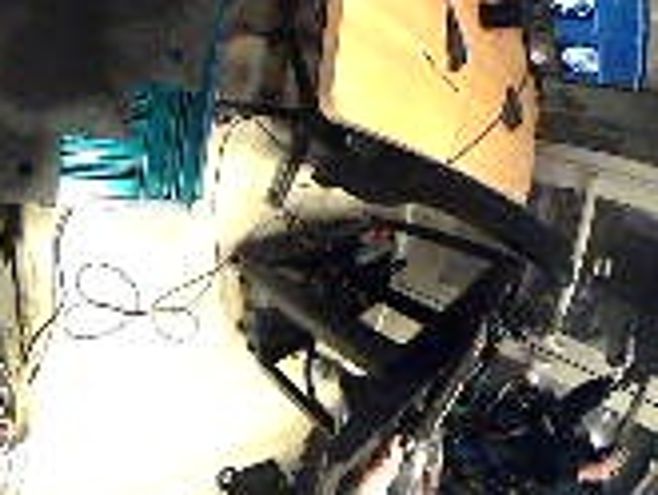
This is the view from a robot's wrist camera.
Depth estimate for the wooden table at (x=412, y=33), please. 37.6 cm
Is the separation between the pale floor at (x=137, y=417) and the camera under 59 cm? no
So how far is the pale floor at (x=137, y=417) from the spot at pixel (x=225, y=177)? 112.3 cm
